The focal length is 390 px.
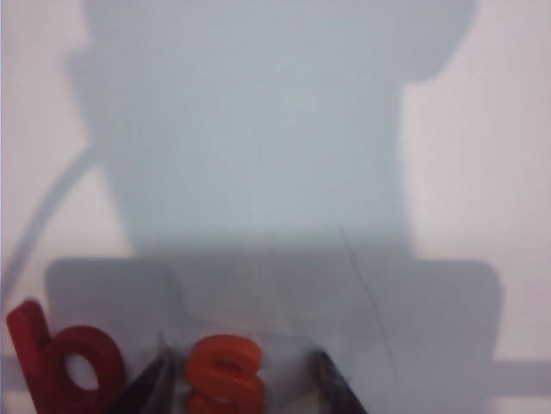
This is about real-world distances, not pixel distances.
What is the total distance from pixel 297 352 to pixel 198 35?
0.263 ft

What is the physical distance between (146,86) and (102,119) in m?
0.013

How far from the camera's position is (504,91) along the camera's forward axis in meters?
0.088

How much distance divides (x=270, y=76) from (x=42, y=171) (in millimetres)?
58

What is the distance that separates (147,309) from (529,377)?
102 mm

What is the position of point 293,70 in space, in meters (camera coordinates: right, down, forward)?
(0.003, -0.030, 0.087)

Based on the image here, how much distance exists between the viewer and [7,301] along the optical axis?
3.93 inches

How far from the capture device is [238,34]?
0.085 m

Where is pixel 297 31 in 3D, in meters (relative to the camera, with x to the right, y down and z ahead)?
(0.004, -0.038, 0.085)

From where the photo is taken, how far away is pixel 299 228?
95 mm

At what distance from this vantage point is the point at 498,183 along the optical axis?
9.2cm

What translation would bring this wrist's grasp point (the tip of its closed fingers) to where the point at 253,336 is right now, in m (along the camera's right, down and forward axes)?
(0.002, -0.003, 0.006)

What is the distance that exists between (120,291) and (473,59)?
0.099 m

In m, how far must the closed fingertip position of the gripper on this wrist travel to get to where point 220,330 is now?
0.010

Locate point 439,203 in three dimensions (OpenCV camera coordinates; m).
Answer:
(0.038, -0.001, 0.094)

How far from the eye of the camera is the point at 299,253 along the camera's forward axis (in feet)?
0.317

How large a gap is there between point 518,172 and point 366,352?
5.8 cm

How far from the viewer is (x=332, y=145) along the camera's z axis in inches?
3.57

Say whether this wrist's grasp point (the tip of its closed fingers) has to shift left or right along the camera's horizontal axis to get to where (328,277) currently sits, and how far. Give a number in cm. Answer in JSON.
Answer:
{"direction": "right", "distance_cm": 2.1}

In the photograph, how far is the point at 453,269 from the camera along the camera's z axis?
0.319 ft

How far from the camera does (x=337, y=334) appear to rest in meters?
0.101
